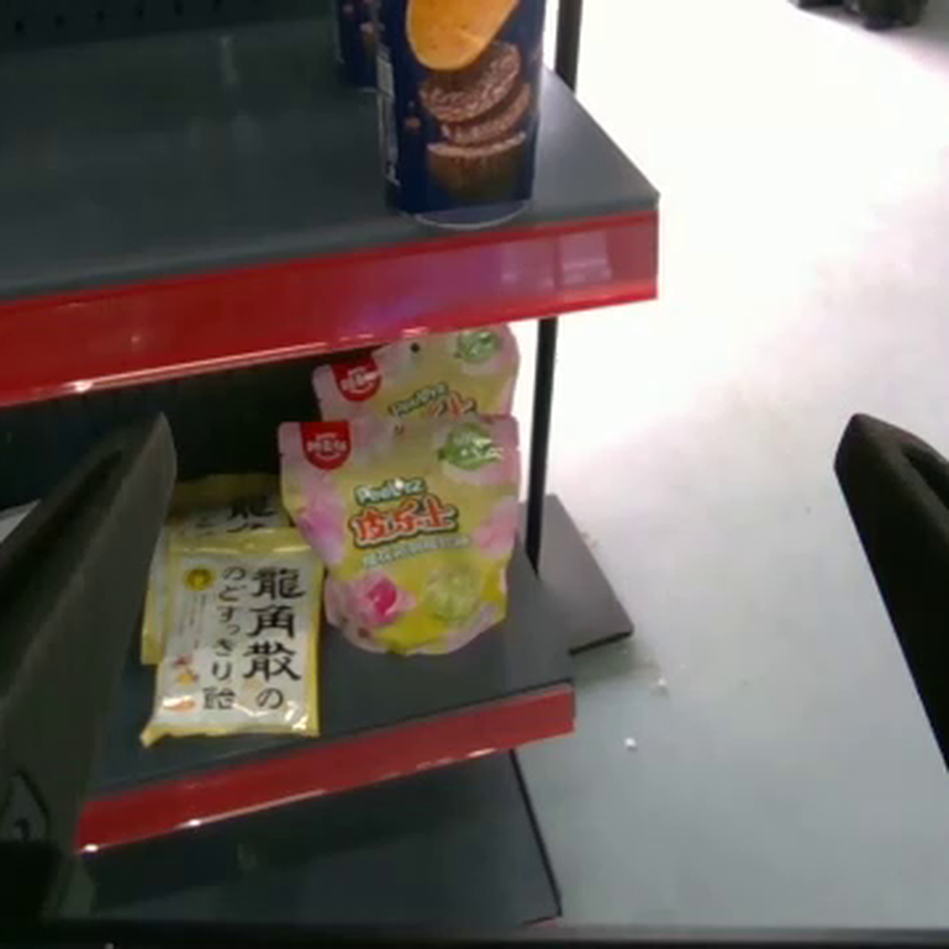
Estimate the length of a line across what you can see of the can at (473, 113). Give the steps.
Real size: about 6.1 cm
Opposite edges: (380, 113), (536, 113)
Size in pixels = 536 - 380 = 156 px
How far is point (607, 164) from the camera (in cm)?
39.6
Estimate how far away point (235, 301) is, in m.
0.349
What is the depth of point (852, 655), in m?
1.368
